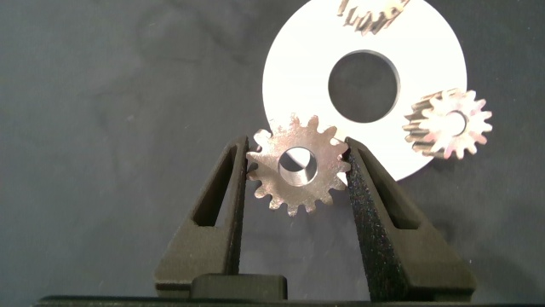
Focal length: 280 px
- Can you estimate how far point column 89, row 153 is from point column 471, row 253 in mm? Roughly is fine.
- about 297 millimetres
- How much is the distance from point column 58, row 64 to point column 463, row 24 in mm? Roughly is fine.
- about 298 millimetres
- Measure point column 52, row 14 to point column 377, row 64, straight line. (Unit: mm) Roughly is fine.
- about 243 millimetres
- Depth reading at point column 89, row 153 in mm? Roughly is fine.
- about 209 millimetres
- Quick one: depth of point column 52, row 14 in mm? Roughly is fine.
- about 204 millimetres
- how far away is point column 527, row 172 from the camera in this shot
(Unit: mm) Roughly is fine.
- about 198 millimetres
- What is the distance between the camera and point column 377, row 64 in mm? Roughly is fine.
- about 196 millimetres
